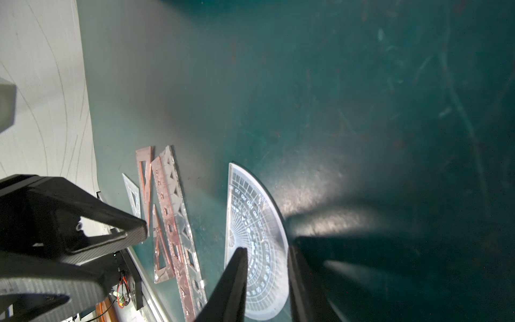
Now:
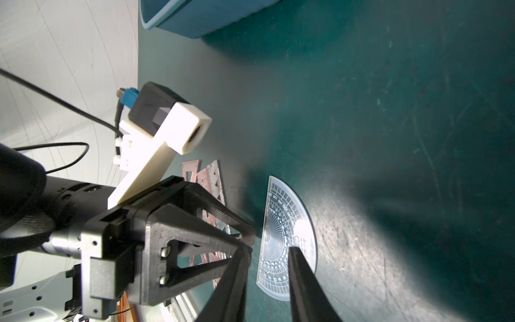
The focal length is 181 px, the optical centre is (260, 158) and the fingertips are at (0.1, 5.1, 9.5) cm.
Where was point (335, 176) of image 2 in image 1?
[314, 160]
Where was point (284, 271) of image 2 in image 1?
[253, 284]
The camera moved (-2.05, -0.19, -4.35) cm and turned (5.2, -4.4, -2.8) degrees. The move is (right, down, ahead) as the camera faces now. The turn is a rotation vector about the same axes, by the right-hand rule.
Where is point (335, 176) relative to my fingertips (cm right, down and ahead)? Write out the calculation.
In image 1: (314, 160)
Lens distortion: small
Corrected for the turn = (314, 160) rotated by (-5.2, 4.4, 2.8) degrees = (329, 180)
Disparity in x = 329 - 335 = -6 px, too small to triangulate
Estimated depth ≈ 12.6 cm
Right of the camera = (x - centre x) · depth / focal length = (335 - 260) · 12.6 / 181 = 5.2 cm
Down from the camera = (y - centre y) · depth / focal length = (176 - 158) · 12.6 / 181 = 1.3 cm
Offset = (right, down, depth) - fingertips = (5.2, 1.3, 12.6) - (0.1, 5.1, 9.5) = (5.1, -3.8, 3.1) cm
Between the fingers? no
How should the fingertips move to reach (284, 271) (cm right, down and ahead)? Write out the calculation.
In image 1: (253, 284)
Lens distortion: small
Corrected for the turn = (253, 284) rotated by (-5.2, 4.4, 2.8) degrees = (260, 310)
Disparity in y = 310 - 271 = 39 px
Pixels from centre = 310 - 158 = 152 px
Depth = (focal length · move down - pixels from centre · move ahead) / disparity = (181 · (-0.19) - 152 · (-4.35)) / 39 = (-34.39 - (-661.2)) / 39 = 626.81 / 39 = 16.1 cm
Right of the camera ≈ 2.1 cm
Down from the camera ≈ 9.5 cm
Offset = (right, down, depth) - fingertips = (2.1, 9.5, 16.1) - (0.1, 5.1, 9.5) = (2.0, 4.4, 6.6) cm
Between the fingers? no
